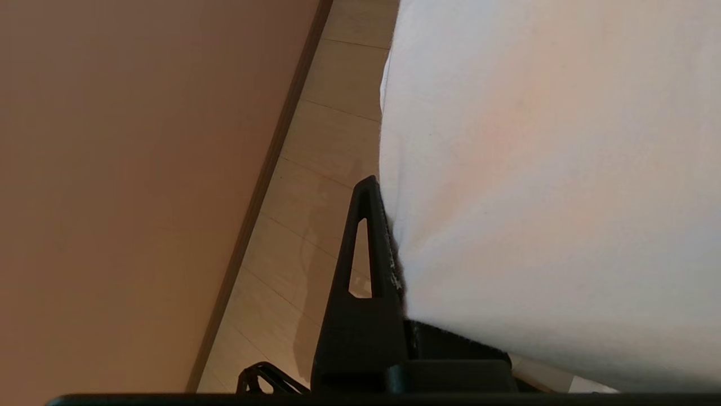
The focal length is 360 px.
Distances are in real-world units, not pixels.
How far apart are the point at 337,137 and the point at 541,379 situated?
31.50 inches

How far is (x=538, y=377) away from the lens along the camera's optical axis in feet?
1.73

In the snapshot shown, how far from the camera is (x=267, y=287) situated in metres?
1.26

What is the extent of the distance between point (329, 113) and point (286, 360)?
80.3 cm

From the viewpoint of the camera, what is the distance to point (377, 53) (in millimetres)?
1004

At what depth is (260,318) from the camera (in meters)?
1.27

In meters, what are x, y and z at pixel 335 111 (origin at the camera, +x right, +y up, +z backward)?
(-0.080, 0.277, -1.098)

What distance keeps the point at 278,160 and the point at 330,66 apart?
36.0 centimetres

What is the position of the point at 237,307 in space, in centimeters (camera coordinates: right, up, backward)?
(-46.6, -38.8, -135.5)

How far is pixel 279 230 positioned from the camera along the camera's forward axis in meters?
1.23

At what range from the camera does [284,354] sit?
119.1 cm

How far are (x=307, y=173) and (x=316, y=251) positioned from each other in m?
0.25

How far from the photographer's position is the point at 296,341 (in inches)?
45.76

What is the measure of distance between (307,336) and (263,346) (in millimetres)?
227

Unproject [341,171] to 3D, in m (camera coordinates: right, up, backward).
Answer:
(-0.060, 0.096, -1.081)

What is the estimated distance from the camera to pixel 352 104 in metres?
1.05

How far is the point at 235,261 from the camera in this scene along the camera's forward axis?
1298 millimetres
